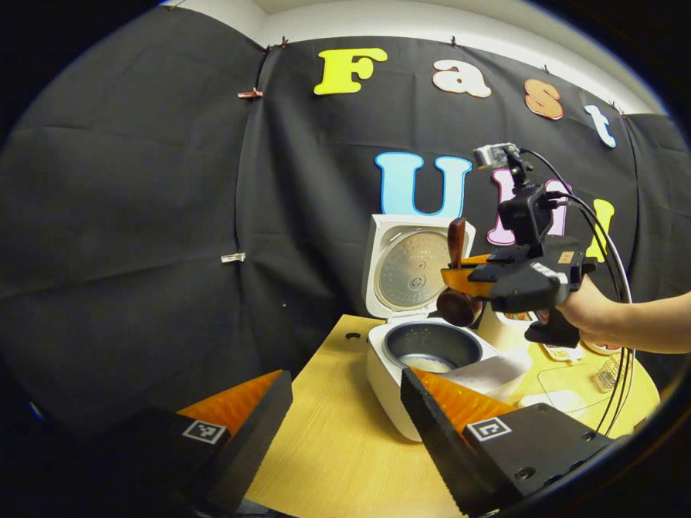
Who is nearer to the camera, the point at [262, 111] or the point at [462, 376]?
the point at [462, 376]

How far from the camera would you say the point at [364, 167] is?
around 795 millimetres

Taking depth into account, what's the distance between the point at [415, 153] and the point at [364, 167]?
around 190 millimetres

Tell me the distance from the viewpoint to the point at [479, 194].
around 742 millimetres

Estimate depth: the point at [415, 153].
around 750 millimetres

